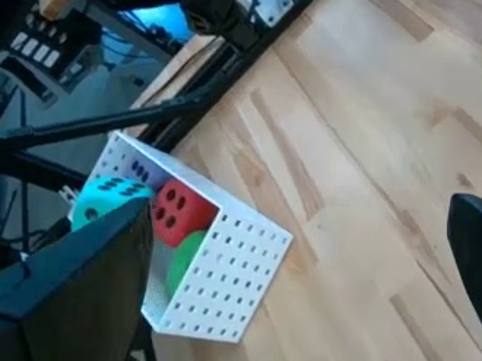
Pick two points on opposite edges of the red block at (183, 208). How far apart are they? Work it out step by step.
Real size ≈ 7.2 cm
Opposite edges: (162, 239), (195, 192)
Size in the image = sqrt((195 - 162)^2 + (239 - 192)^2) = 57 px
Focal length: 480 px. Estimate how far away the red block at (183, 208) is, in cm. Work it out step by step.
Depth = focal length * real size / size in the image = 480 * 7.2 / 57 = 60.6 cm
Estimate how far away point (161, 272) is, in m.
0.58
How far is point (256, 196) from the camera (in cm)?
62.6
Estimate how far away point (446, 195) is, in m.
0.46
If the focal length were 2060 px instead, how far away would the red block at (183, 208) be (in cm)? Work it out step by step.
Depth = focal length * real size / size in the image = 2060 * 7.2 / 57 = 260.2 cm
